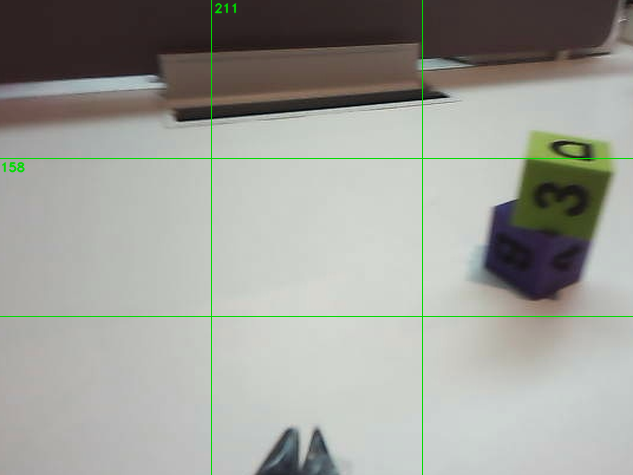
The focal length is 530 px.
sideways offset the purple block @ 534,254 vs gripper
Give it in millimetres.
124 millimetres to the right
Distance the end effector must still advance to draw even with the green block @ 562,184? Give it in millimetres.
239 millimetres
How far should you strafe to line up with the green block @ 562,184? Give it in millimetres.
133 millimetres to the right
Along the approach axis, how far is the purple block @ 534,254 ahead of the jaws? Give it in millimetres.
240 millimetres
